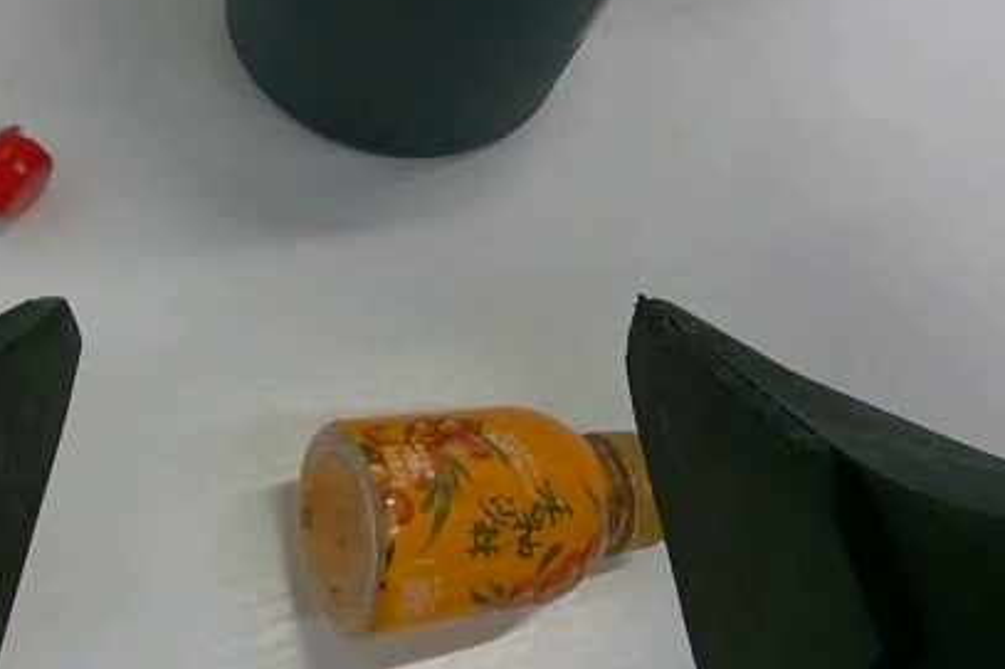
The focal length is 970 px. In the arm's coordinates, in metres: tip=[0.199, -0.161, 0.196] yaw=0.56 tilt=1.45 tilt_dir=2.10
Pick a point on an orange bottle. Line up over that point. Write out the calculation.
Orange bottle: pixel (470, 512)
Where the gripper would land: (250, 584)
Gap right in the picture ≈ 0.057 m
Gap up in the picture ≈ 0.009 m
Picture right, in the arm's axes = (cos(yaw), sin(yaw)) = (cos(0.56), sin(0.56)) = (0.847, 0.531)
Picture up, in the arm's axes = (-sin(yaw), cos(yaw)) = (-0.531, 0.847)
Move = gap right × picture right + gap up × picture up = 0.057 × (0.847, 0.531) + 0.009 × (-0.531, 0.847) = (0.044, 0.038) m
Goal = tip + move = (0.199, -0.161) + (0.044, 0.038) = (0.243, -0.123) m
Length of the move = √(0.044² + 0.038²) = 0.058 m
Lined up before the move (within 0.02 m)? 0.058 ≥ 0.02, so no
